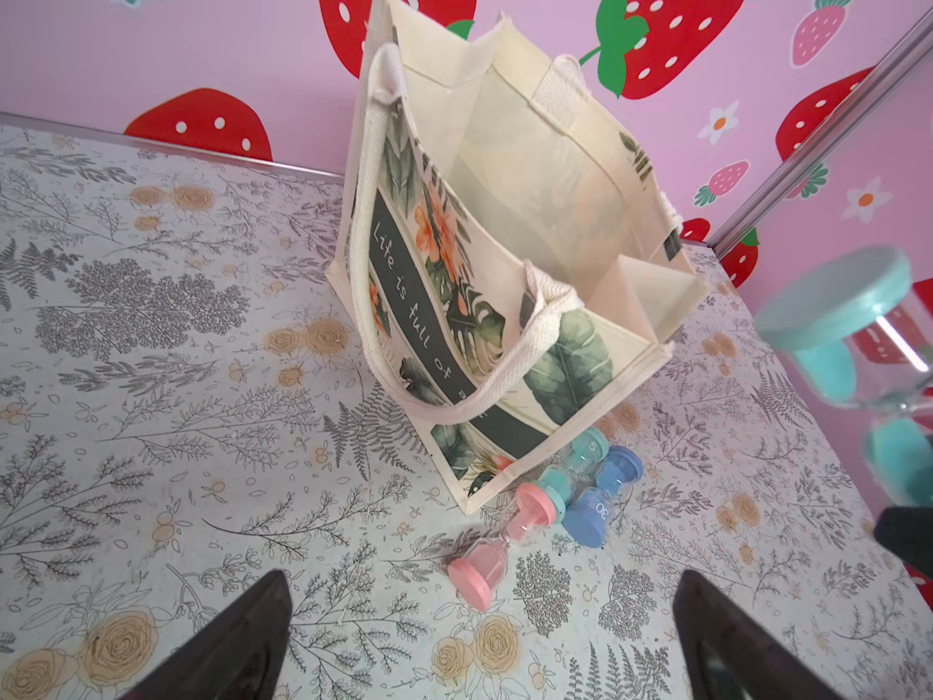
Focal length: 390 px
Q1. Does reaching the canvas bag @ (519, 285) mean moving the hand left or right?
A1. Right.

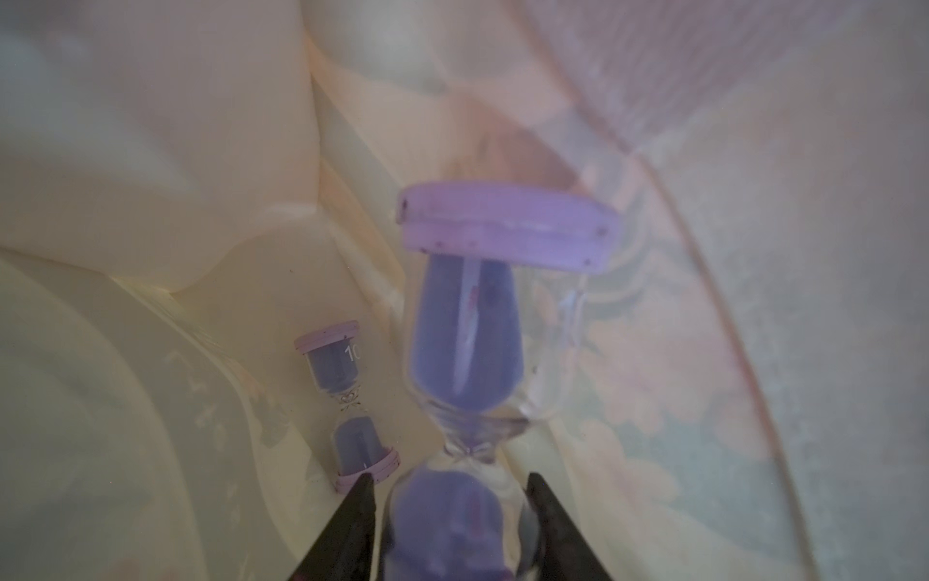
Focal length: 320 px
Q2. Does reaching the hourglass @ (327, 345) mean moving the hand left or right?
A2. Left.

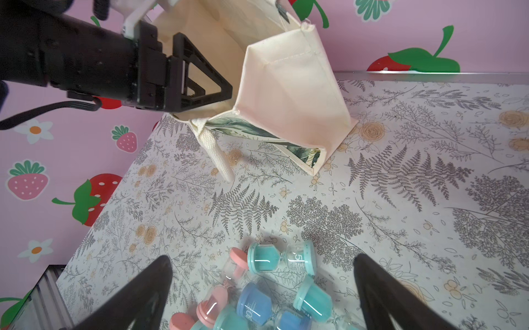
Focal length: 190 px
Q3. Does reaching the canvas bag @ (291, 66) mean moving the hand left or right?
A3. Right.

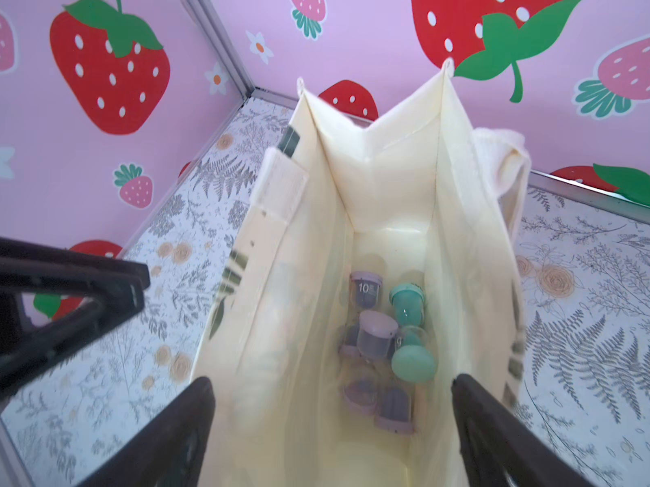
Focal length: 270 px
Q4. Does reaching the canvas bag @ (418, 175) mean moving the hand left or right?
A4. Right.

